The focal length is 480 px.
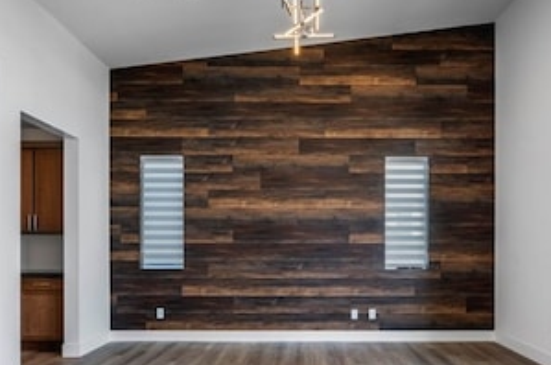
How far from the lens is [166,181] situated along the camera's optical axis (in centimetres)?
615

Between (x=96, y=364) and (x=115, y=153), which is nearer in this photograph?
(x=96, y=364)

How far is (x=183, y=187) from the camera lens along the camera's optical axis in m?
6.08

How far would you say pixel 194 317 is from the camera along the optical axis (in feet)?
19.3

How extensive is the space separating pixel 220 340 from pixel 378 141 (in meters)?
3.13

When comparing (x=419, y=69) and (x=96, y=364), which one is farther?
(x=419, y=69)

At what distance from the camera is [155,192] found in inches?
242

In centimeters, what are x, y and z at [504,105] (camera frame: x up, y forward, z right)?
(89, 552, 273)

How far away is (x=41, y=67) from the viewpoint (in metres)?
4.92

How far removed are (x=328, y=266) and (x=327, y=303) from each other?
0.46m

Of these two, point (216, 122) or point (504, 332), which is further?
point (216, 122)

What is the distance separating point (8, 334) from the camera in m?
4.08

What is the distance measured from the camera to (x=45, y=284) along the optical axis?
564cm

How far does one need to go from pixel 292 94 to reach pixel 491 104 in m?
2.46

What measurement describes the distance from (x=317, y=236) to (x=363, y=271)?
714mm

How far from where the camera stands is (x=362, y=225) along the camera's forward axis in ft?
18.9

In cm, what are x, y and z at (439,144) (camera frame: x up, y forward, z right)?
(44, 579, 205)

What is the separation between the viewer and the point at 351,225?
18.9 ft

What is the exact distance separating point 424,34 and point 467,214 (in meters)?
2.29

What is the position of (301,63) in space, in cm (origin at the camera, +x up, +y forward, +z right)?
(142, 613, 37)

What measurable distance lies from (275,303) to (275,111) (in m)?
2.36
